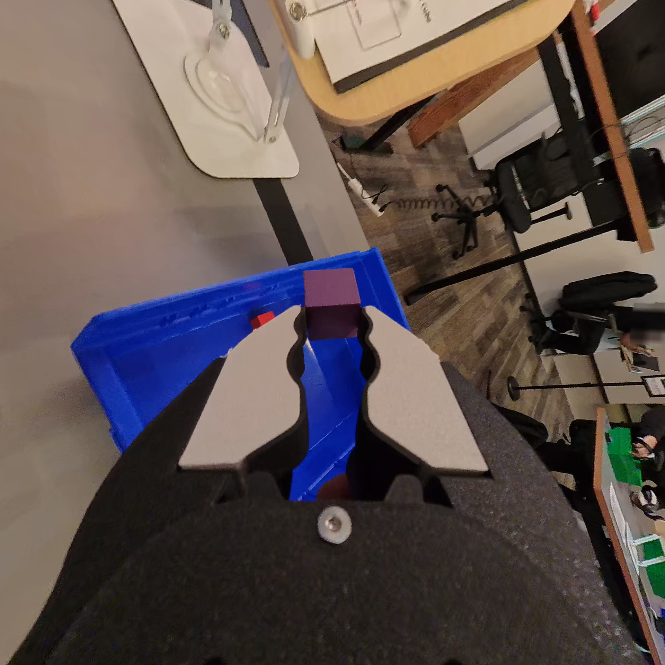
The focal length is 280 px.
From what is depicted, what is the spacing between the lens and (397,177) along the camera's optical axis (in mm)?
2090

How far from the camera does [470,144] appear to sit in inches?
126.41

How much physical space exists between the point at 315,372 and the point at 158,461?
0.31m

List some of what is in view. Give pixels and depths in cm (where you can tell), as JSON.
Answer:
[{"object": "grey table", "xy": [90, 215], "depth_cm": 24.6}, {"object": "small red cube", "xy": [262, 318]}, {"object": "purple cube", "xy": [331, 302], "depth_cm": 12.4}, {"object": "blue bin", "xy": [151, 345]}]

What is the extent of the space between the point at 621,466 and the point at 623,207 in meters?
1.54

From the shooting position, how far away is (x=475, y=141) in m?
3.17

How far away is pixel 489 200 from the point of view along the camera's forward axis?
11.486ft

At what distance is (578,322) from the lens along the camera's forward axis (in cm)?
312.5

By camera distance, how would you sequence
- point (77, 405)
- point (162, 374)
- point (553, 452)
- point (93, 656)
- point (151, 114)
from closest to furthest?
point (93, 656), point (77, 405), point (162, 374), point (151, 114), point (553, 452)

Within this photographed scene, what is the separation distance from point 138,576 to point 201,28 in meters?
0.54

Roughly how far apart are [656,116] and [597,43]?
2720 millimetres

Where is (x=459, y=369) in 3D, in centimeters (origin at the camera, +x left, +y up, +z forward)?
(-98.5, -28.8, 215.9)

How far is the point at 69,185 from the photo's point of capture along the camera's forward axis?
0.789 ft

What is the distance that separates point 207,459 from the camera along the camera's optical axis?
0.06 metres

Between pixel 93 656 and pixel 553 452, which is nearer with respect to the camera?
pixel 93 656

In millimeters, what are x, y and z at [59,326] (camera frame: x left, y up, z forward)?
(215, 5, 220)

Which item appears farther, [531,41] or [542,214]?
[542,214]

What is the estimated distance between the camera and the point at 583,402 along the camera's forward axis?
4.19 meters
